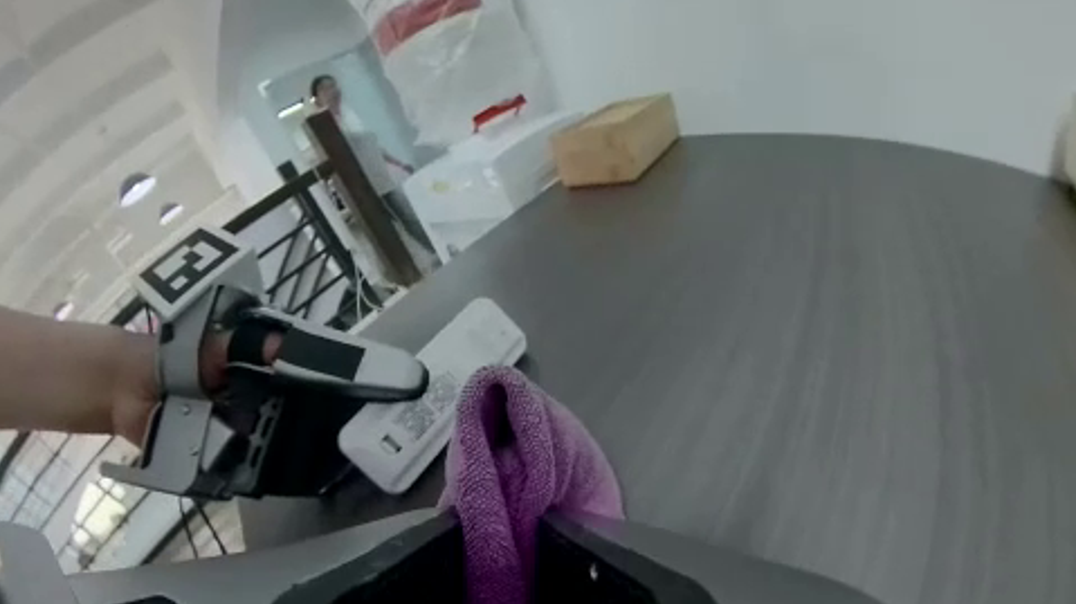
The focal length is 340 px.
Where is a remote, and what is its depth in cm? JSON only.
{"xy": [434, 394], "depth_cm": 18.3}
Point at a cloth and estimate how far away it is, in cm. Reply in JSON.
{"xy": [511, 488], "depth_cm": 9.7}
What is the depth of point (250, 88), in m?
2.81
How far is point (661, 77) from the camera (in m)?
0.46
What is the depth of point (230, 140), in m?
3.06
